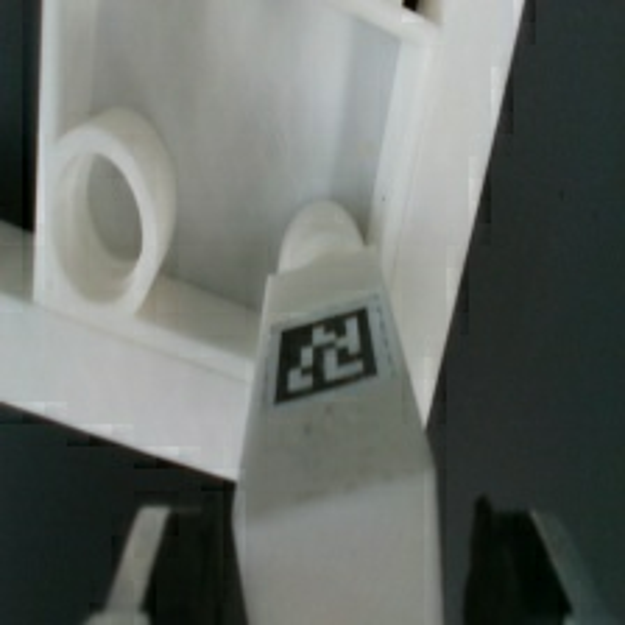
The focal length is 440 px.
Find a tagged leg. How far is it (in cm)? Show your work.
Pixel: (336, 419)
Endpoints: (249, 422), (419, 422)
Size in pixels = 419 − 249 = 170 px
Real size ≈ 3.0 cm
Distance = focal length × real size / size in pixels = 440 × 3.0 / 170 = 7.8 cm
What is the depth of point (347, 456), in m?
0.07
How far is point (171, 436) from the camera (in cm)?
13.9
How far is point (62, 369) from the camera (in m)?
0.13
